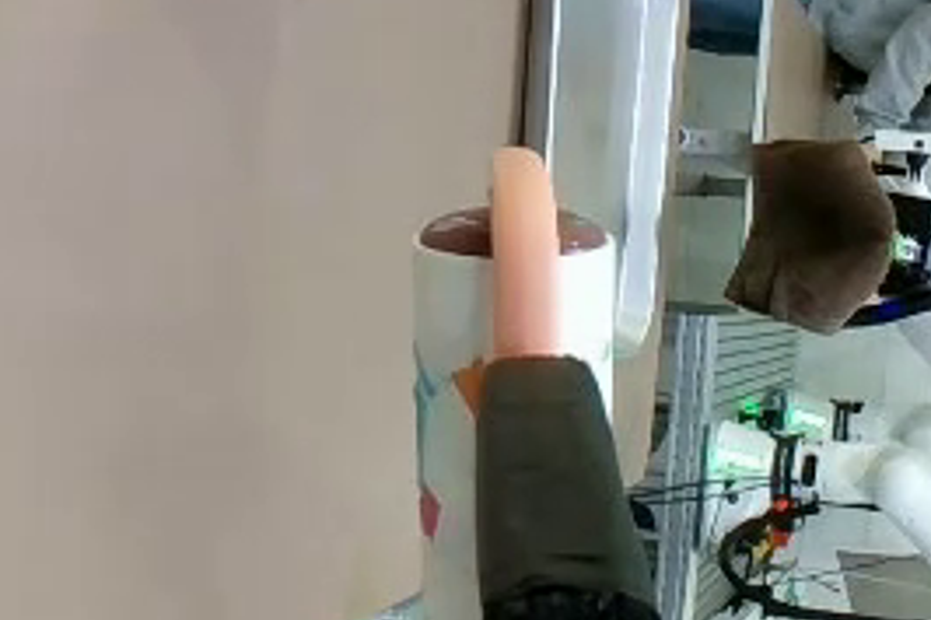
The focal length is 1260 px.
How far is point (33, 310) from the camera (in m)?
0.453
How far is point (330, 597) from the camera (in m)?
0.704
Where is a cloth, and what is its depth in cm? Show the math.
Location: (820, 236)
Edges: (797, 324), (835, 143)
Apparent span = √((835 − 797)² + (324 − 143)²) = 185 px
True span ≈ 14.9 cm
Depth = focal length × true span / apparent span = 1260 × 14.9 / 185 = 101.5 cm
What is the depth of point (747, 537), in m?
2.414
